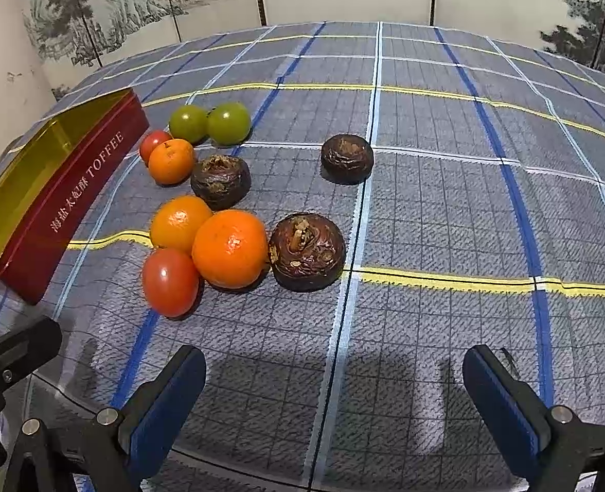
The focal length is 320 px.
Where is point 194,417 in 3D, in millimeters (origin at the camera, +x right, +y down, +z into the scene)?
(-52, 78, 126)

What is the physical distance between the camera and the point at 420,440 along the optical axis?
10.7cm

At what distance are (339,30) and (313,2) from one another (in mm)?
428

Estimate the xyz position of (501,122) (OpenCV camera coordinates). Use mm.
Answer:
(181, -117, 234)

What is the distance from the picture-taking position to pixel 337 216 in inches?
7.35

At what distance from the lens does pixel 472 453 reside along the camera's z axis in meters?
0.10

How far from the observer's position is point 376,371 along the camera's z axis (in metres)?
0.13

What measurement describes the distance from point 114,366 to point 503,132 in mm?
330

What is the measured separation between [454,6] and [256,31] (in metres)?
0.56

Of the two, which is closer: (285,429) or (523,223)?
(285,429)

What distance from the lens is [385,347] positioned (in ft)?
0.44

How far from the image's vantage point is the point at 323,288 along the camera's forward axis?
158 mm

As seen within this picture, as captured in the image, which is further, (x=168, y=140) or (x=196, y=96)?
(x=196, y=96)

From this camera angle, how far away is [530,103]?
0.26 m

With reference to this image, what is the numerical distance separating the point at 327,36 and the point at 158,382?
1.712 feet

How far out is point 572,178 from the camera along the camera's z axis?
182mm

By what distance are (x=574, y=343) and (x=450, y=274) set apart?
81 millimetres

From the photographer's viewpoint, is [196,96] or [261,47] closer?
[196,96]

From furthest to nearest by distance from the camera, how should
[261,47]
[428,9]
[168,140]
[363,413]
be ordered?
[428,9] → [261,47] → [168,140] → [363,413]

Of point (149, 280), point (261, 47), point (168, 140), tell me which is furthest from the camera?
point (261, 47)

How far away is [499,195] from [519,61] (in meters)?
0.38

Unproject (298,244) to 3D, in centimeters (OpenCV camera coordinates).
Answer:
(-0.2, 0.0, 14.8)

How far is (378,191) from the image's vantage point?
0.638 ft
